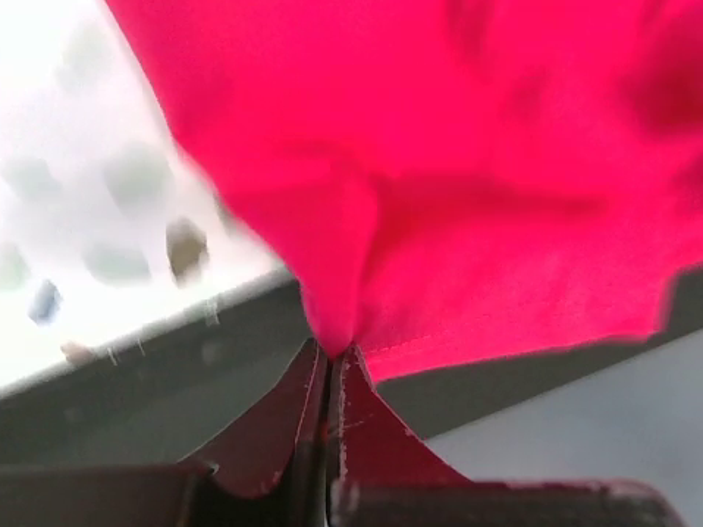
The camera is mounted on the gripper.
### How far off is pixel 571,103 from whoever took this picture in inches?
6.3 inches

### Estimate depth: pixel 442,298. Use inches.
6.5 inches

### Is pixel 505,426 in excess of 19 inches from the lens? Return a boolean.
False

### How far is it from pixel 442,298 over to pixel 571,103 in inches?
2.6 inches

### Is the distance from the camera to pixel 650,110 smaller than the distance from the camera to pixel 135,0? Return a boolean.
False

### Ranking pixel 28,33 and pixel 16,195 by distance from the camera, which comes out farther?
Pixel 16,195

### What's the length of the vector from pixel 28,33 to pixel 16,195 in inches?
1.8 inches

